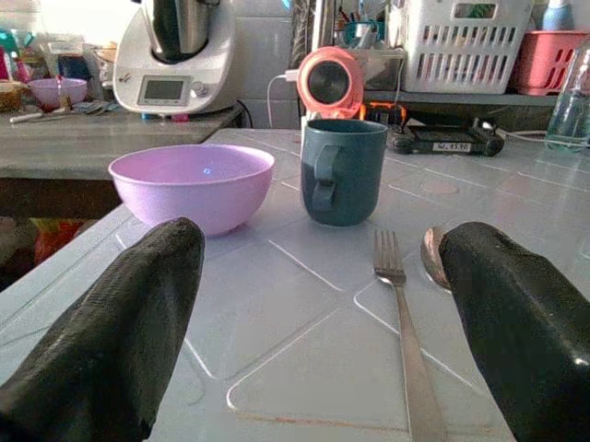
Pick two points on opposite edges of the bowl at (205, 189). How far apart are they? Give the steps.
Actual span ≈ 11.9 cm
Endpoints: (115, 185), (266, 192)
Apparent span = √((266 - 115)² + (192 - 185)²) = 151 px
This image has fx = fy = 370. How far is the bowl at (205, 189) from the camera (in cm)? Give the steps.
Distance = focal length · actual span / apparent span = 370 · 11.9 / 151 = 29.2 cm
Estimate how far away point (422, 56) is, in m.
0.75
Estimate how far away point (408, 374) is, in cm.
19.5
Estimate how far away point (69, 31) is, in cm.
109.9
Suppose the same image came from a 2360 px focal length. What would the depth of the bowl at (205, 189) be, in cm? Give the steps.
Distance = focal length · actual span / apparent span = 2360 · 11.9 / 151 = 186.0 cm
